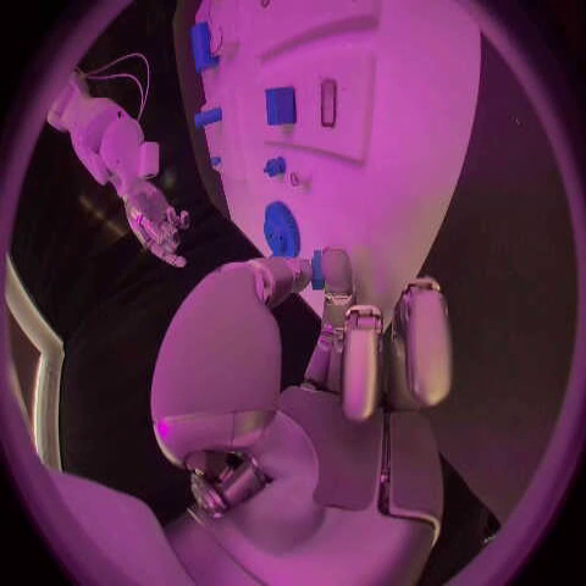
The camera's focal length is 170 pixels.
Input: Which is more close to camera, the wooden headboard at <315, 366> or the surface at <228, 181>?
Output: no wooden headboard in this image
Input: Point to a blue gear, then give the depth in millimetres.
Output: <282, 227>, 180 mm
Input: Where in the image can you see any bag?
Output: no bag in this image
